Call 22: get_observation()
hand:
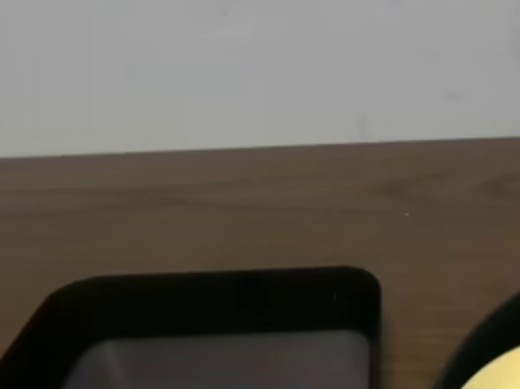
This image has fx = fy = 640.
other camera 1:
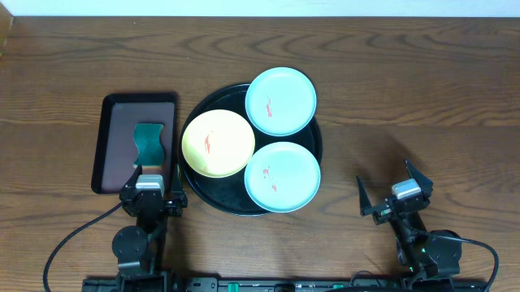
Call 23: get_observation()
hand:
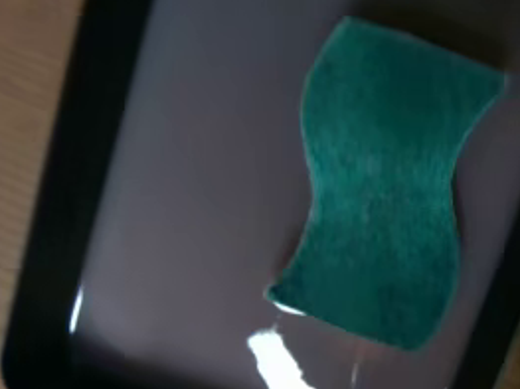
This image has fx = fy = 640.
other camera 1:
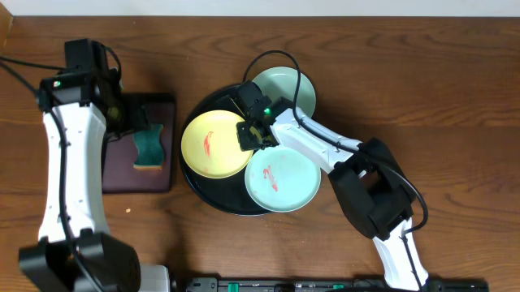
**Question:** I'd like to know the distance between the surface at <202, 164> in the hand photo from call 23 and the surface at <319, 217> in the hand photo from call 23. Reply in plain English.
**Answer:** Just about 6.0 centimetres.

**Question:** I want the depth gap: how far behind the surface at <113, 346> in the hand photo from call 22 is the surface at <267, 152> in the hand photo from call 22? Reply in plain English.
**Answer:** Something like 22.8 centimetres.

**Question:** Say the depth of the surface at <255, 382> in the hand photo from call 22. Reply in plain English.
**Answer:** It's about 34.4 centimetres away.

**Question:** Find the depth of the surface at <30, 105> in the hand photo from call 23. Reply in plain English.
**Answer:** Close to 29.7 centimetres.

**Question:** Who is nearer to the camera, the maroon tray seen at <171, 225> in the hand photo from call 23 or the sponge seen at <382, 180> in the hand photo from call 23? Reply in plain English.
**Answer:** The sponge, I think.

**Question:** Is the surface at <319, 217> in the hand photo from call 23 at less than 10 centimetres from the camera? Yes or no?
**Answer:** no

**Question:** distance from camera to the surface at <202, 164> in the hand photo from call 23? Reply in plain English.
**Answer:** Roughly 28.4 centimetres.

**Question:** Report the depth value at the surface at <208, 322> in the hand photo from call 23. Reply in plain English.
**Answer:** Its depth is about 29.1 centimetres.

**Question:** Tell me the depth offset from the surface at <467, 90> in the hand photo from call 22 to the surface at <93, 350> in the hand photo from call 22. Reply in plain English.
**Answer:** -17.4 centimetres.

